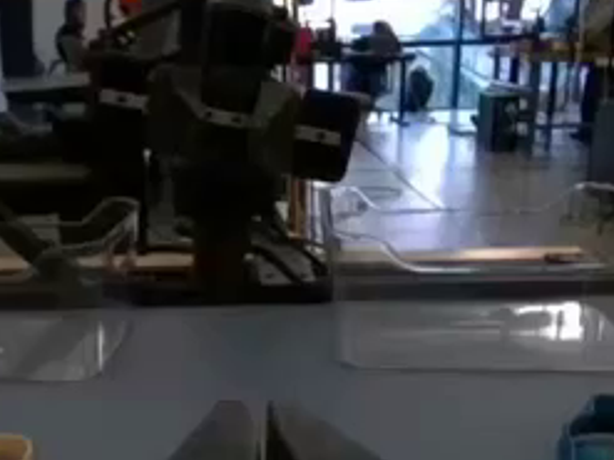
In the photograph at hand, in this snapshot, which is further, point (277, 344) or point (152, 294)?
point (152, 294)

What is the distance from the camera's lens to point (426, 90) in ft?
18.75

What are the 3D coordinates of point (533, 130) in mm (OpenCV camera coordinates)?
(1419, -621, 5521)

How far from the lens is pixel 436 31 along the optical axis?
572.9 cm

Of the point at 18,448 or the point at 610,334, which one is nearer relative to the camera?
the point at 18,448

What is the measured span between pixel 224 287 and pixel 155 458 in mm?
294

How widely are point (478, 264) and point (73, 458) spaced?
456 millimetres

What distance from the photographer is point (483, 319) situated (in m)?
0.71

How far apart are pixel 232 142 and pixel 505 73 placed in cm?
541.4

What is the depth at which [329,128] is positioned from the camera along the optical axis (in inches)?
23.27

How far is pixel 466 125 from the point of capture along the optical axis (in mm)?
5752

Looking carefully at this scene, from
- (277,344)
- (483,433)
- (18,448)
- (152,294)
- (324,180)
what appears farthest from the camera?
(152,294)

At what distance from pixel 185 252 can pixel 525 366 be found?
382 millimetres

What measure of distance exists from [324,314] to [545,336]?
181 millimetres

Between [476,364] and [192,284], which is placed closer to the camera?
[476,364]

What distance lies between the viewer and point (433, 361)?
622 millimetres

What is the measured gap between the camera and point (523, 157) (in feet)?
17.79

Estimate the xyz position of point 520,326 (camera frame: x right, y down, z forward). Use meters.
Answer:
(0.174, 0.082, 0.698)

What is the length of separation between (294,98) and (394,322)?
0.759 feet

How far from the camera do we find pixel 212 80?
1.882 feet

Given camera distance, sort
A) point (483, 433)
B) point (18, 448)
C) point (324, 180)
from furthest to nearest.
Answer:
point (324, 180) → point (483, 433) → point (18, 448)

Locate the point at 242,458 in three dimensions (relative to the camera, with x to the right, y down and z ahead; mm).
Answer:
(-7, 24, 82)

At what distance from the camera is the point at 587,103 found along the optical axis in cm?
557.3
